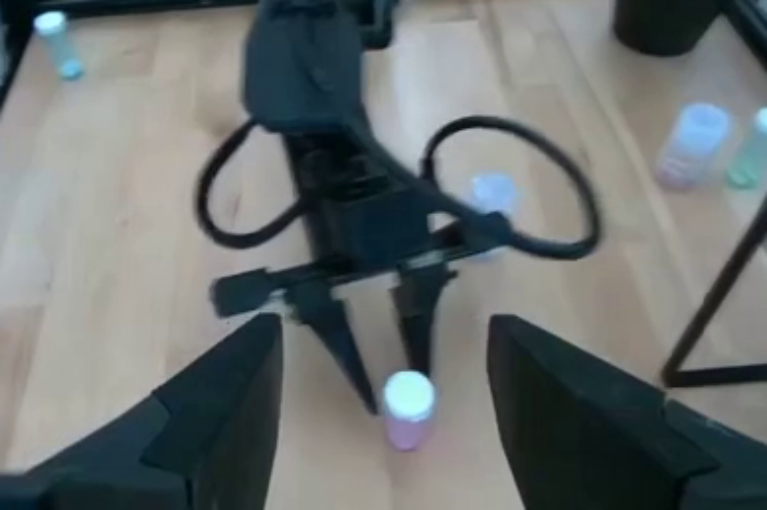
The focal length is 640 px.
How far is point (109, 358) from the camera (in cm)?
43.7
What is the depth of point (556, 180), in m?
0.511
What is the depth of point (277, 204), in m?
0.514
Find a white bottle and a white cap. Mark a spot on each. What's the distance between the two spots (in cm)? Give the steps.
White bottle: pixel (704, 125), depth: about 45.8 cm
White cap: pixel (410, 388), depth: about 34.5 cm
Difference in the image plane: about 28.1 cm
Depth difference = 45.8 - 34.5 = 11.3 cm
Distance = sqrt(difference in the image plane^2 + depth difference^2) = sqrt(28.1^2 + 11.3^2) = 30.3 cm
